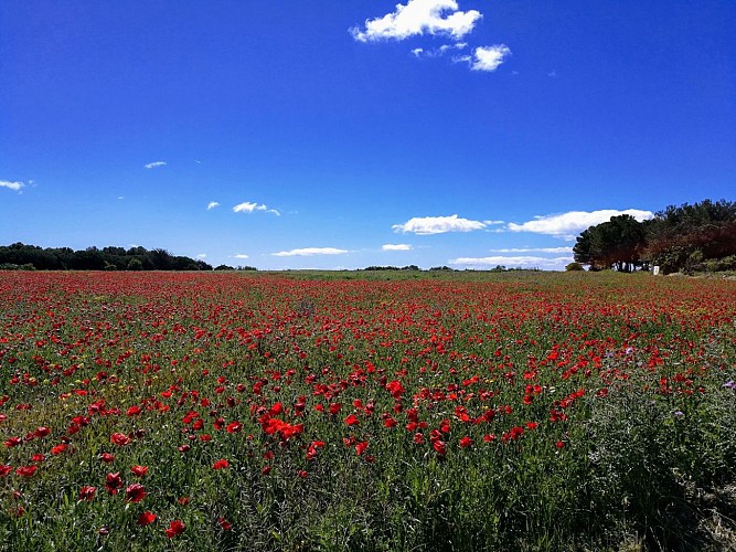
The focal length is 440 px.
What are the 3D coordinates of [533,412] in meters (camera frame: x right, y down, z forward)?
(1.84, 1.51, 4.86)

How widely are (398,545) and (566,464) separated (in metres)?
1.62

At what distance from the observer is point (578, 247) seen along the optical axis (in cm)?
7444

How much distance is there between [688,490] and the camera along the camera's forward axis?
3654 mm

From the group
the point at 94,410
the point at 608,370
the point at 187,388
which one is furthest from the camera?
the point at 187,388

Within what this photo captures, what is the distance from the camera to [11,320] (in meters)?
10.1

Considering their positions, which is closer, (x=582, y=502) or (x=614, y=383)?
(x=582, y=502)

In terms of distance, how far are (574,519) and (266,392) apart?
3.47 metres

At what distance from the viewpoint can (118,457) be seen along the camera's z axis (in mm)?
3656

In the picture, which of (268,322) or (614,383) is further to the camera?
(268,322)

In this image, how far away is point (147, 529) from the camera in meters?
2.84

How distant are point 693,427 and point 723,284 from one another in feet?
90.1

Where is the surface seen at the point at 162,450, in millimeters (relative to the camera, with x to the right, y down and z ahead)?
(-1773, 1511, 3777)

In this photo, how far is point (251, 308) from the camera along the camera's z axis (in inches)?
501

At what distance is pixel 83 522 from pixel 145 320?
834 cm

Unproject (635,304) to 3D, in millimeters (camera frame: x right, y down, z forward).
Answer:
(8835, 931, 14469)

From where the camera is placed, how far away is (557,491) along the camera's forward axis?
10.8 ft

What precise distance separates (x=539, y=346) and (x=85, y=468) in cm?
718

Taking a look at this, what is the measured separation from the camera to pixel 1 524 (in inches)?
110

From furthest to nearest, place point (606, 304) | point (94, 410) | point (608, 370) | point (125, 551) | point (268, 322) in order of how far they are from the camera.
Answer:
point (606, 304) → point (268, 322) → point (608, 370) → point (94, 410) → point (125, 551)

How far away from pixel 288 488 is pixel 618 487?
258cm

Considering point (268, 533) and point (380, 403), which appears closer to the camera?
point (268, 533)

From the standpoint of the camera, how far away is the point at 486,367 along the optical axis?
6.54 meters
